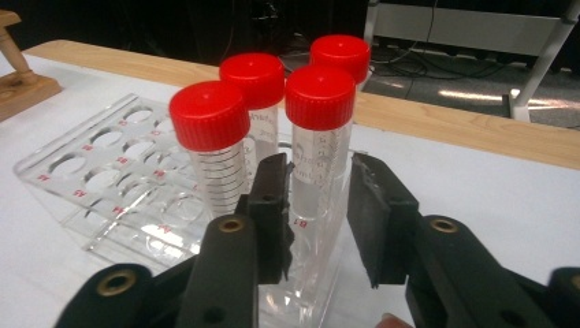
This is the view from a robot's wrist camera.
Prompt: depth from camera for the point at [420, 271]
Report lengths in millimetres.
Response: Approx. 69 millimetres.

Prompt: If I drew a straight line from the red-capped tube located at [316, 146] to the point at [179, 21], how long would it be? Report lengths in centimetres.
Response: Approx. 153.1 centimetres.

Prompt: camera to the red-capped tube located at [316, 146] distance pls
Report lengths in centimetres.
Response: Approx. 7.9 centimetres.

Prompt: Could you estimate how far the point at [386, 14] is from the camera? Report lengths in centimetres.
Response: Approx. 139.7 centimetres.

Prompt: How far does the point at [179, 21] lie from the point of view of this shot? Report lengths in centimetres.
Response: Approx. 136.5 centimetres.

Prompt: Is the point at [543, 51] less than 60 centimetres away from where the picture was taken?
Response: No.

